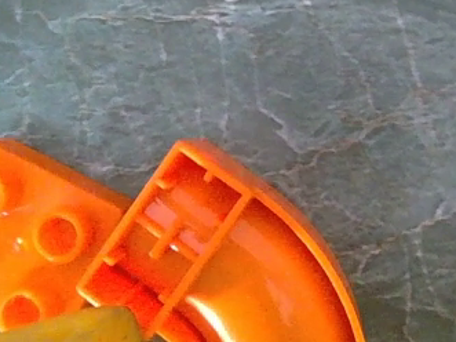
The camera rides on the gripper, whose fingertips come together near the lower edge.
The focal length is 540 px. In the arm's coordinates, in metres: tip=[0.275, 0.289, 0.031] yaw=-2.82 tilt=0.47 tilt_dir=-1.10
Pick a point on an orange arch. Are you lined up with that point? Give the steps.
Orange arch: pixel (255, 312)
Spot straight below the gripper: (304, 326)
Error right in the image ≈ -0.009 m
Error up in the image ≈ 0.002 m
Image right, in the arm's axes = (cos(yaw), sin(yaw)) = (cos(-2.82), sin(-2.82)) = (-0.949, -0.316)
Image up, in the arm's axes = (-sin(yaw), cos(yaw)) = (0.316, -0.949)
Move = error right × image right + error up × image up = -0.009 × (-0.949, -0.316) + 0.002 × (0.316, -0.949) = (0.009, 0.001) m
Goal = tip + move = (0.275, 0.289) + (0.009, 0.001) = (0.284, 0.290) m
Length of the move = √(0.009² + 0.001²) = 0.009 m
Lined up (within 0.02 m)? 0.009 < 0.02, so yes
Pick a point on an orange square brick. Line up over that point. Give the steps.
Orange square brick: pixel (13, 250)
Spot straight below the gripper: (304, 326)
Error right in the image ≈ -0.054 m
Error up in the image ≈ 0.013 m
Image right, in the arm's axes = (cos(yaw), sin(yaw)) = (cos(-2.82), sin(-2.82)) = (-0.949, -0.316)
Image up, in the arm's axes = (-sin(yaw), cos(yaw)) = (0.316, -0.949)
Move = error right × image right + error up × image up = -0.054 × (-0.949, -0.316) + 0.013 × (0.316, -0.949) = (0.055, 0.005) m
Goal = tip + move = (0.275, 0.289) + (0.055, 0.005) = (0.330, 0.294) m
Length of the move = √(0.055² + 0.005²) = 0.055 m
Lined up already (within 0.02 m)? 0.055 ≥ 0.02, so no
